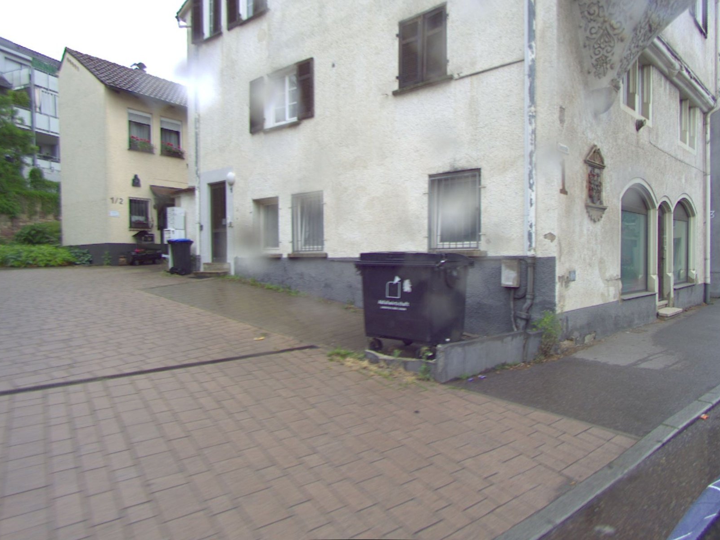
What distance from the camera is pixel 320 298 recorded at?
29.9 ft

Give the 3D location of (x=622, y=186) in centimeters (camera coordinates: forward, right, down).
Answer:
(813, 481, -146)

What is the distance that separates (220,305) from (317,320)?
200cm

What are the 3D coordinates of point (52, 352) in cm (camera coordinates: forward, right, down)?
(541, -370, 95)

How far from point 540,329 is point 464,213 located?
7.69 feet

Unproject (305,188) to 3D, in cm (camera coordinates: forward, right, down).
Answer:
(955, -117, -168)

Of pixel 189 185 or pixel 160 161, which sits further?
pixel 160 161

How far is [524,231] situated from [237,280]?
6735 mm

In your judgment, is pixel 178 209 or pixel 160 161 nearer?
pixel 178 209

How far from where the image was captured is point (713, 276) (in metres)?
12.6

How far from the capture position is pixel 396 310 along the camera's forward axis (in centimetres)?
543

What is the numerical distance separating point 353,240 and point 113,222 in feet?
37.6

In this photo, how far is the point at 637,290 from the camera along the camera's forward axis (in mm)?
9252

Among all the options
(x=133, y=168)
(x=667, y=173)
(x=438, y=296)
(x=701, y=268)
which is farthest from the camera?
(x=133, y=168)

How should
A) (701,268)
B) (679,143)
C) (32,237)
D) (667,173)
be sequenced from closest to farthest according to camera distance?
1. (667,173)
2. (679,143)
3. (701,268)
4. (32,237)

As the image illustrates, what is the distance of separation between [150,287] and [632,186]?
10.2 m

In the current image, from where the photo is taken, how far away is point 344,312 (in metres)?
8.09

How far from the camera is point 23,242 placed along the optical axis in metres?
17.9

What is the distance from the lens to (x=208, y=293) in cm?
916

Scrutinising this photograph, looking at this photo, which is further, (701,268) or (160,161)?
(160,161)

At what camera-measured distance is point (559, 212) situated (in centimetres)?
639

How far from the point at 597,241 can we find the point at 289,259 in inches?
239

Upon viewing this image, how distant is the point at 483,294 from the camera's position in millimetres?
7098
